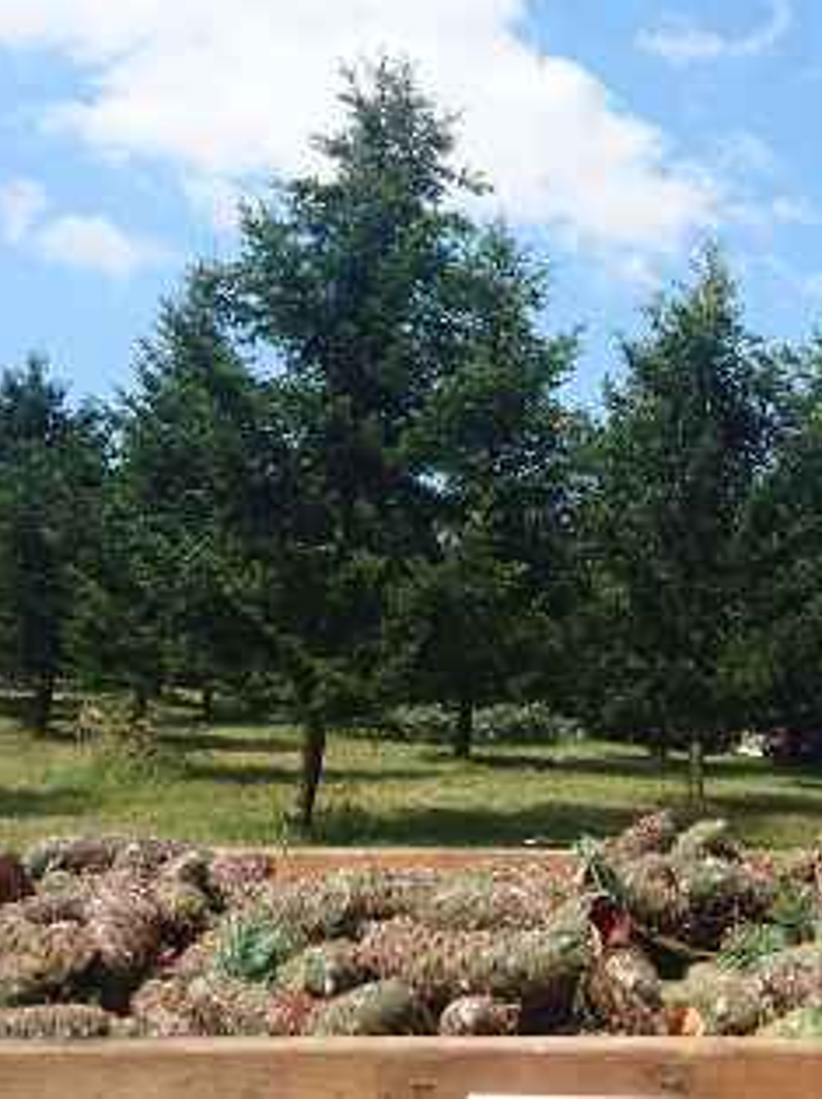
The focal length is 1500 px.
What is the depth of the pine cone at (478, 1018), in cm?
358.4
